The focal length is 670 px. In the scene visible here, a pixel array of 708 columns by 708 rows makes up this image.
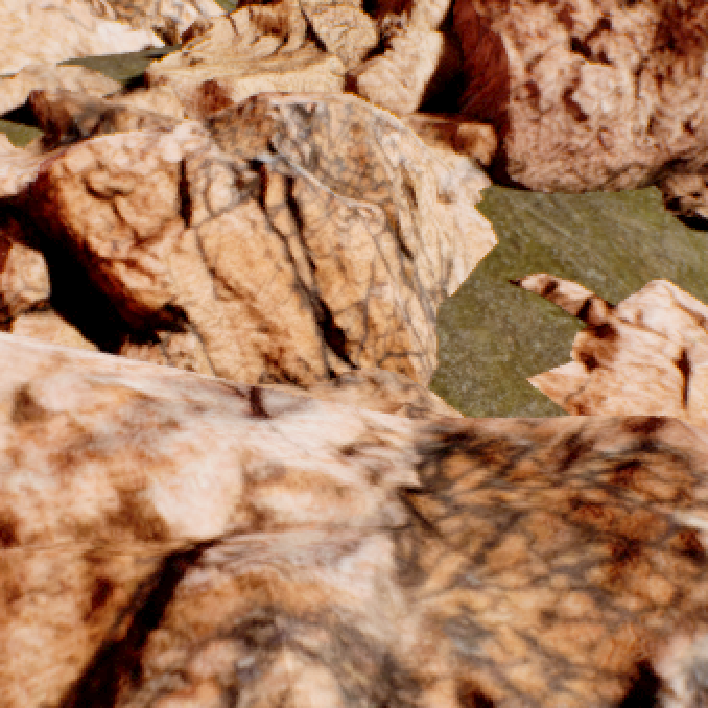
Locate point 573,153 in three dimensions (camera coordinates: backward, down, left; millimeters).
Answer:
(-13725, -3903, -4249)

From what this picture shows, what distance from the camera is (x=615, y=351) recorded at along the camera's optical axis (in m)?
11.2

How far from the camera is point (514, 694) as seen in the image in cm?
323

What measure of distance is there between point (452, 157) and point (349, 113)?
3.88 meters

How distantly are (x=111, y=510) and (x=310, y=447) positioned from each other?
52.7 inches

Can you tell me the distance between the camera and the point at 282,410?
4803 mm

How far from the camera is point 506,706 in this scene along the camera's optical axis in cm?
317

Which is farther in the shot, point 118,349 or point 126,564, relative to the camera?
point 118,349

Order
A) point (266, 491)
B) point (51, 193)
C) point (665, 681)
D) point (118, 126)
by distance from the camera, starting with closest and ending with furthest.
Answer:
point (665, 681)
point (266, 491)
point (51, 193)
point (118, 126)

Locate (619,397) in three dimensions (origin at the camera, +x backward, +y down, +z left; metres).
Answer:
(-10.63, 0.71, -4.05)

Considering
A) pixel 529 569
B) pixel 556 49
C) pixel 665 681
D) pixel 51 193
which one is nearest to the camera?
pixel 665 681

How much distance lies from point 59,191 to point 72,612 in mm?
6659

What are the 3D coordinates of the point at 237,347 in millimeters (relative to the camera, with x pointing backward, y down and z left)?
(-9109, -64, 1642)

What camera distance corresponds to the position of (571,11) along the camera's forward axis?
559 inches

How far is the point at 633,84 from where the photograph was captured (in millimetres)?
13838

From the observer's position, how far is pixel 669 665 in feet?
10.9

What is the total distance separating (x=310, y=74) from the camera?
13962 millimetres

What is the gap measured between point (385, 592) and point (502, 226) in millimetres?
10227

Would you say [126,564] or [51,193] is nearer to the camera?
[126,564]

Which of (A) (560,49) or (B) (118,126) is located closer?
(B) (118,126)

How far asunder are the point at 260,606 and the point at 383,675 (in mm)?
718

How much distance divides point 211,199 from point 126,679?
6.80 metres

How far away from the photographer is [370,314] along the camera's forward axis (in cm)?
977
